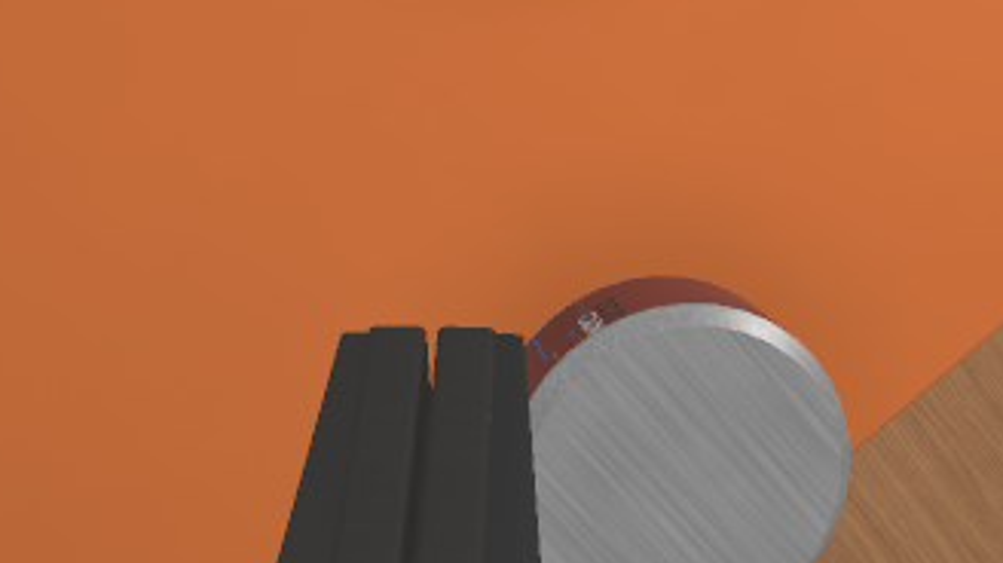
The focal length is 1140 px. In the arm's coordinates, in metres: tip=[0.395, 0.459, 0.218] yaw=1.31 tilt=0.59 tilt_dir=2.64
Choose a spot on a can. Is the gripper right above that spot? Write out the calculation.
Can: at (680, 457)
Going straight down, the gripper lands at: (387, 147)
Offset right in the image ≈ 0.066 m
Offset up in the image ≈ -0.067 m
Image right, in the arm's axes = (cos(yaw), sin(yaw)) = (cos(1.31), sin(1.31)) = (0.258, 0.966)
Image up, in the arm's axes = (-sin(yaw), cos(yaw)) = (-0.966, 0.258)
Move = offset right × image right + offset up × image up = 0.066 × (0.258, 0.966) + (-0.067) × (-0.966, 0.258) = (0.082, 0.046) m
Goal = tip + move = (0.395, 0.459) + (0.082, 0.046) = (0.477, 0.505) m
Length of the move = √(0.082² + 0.046²) = 0.094 m
Lined up (within 0.02 m)? 0.094 ≥ 0.02, so no
